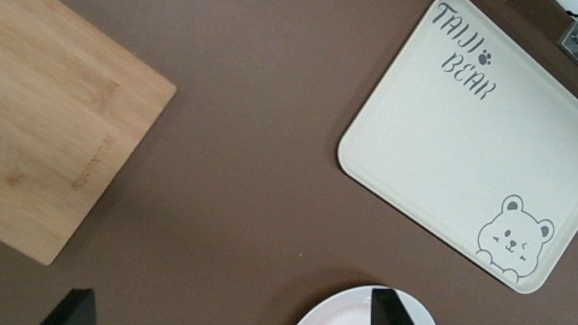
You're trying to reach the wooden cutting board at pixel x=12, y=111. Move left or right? left
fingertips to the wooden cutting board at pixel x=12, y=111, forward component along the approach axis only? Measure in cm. 31.0
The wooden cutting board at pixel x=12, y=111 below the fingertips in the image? no
